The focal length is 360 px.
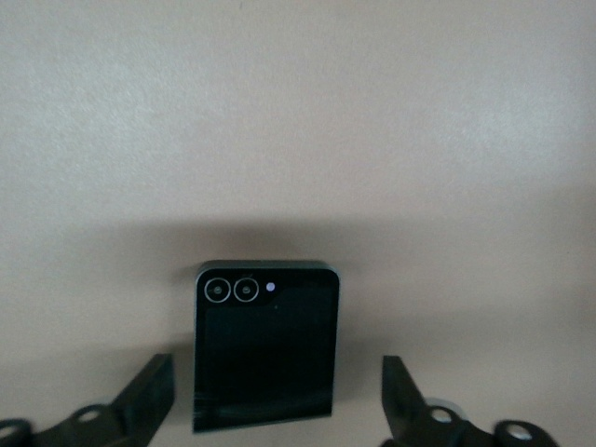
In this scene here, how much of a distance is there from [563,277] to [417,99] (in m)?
0.157

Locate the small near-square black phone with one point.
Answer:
(265,349)

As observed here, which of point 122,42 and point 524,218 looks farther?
point 524,218

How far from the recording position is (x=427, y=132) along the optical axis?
0.198 metres

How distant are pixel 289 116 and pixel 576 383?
27.0 centimetres

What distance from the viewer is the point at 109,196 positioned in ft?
0.544

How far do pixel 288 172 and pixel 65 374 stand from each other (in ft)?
0.476

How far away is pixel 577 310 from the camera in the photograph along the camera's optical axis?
24.4 centimetres

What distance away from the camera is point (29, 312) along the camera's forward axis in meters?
0.164

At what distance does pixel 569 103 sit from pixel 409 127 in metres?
0.110

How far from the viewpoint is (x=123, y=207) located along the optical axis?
168 millimetres

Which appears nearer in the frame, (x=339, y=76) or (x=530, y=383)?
(x=339, y=76)

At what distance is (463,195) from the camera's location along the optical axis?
0.209 m

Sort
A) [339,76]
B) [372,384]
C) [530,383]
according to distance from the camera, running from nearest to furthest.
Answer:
[339,76], [372,384], [530,383]

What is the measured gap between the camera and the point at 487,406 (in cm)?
23.4

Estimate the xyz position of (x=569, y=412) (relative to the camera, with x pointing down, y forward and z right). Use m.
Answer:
(0.131, 0.255, 0.191)

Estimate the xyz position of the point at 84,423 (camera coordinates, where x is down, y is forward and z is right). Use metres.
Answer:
(0.056, 0.102, -0.062)

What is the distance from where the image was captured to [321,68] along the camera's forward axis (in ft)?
0.588
